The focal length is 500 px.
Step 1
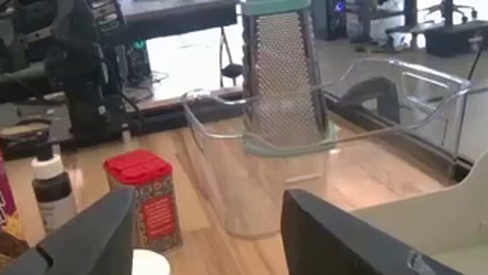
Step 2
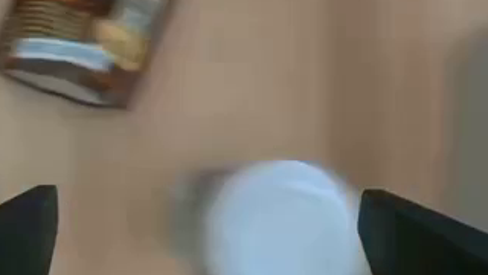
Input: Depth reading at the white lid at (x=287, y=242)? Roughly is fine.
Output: About 5 inches from the camera.
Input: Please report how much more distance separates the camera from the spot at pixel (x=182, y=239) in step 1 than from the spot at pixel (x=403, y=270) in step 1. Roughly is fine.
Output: Around 16 inches, I think.
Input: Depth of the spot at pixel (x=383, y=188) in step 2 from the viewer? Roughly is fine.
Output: Its depth is about 10 inches.
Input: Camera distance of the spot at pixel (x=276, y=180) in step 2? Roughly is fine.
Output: Around 6 inches.
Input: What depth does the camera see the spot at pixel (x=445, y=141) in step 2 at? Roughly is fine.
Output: 11 inches from the camera.
